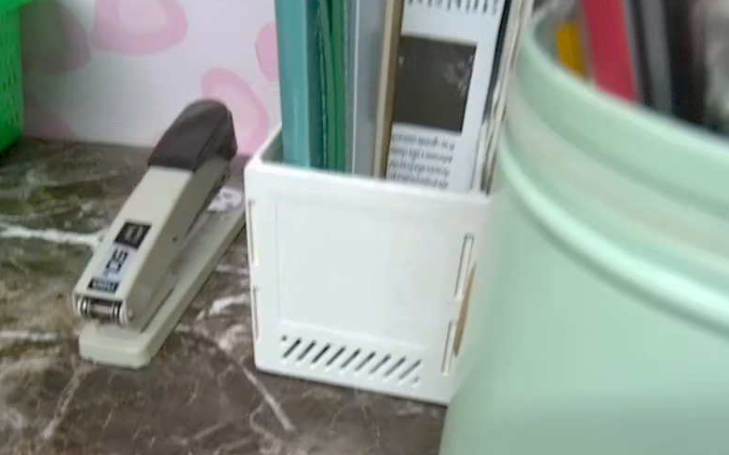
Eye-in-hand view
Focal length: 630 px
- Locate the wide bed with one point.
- No wide bed in view, so I can't say.
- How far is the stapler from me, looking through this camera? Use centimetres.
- About 28.2 centimeters.
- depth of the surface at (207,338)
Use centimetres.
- About 28.9 centimeters.
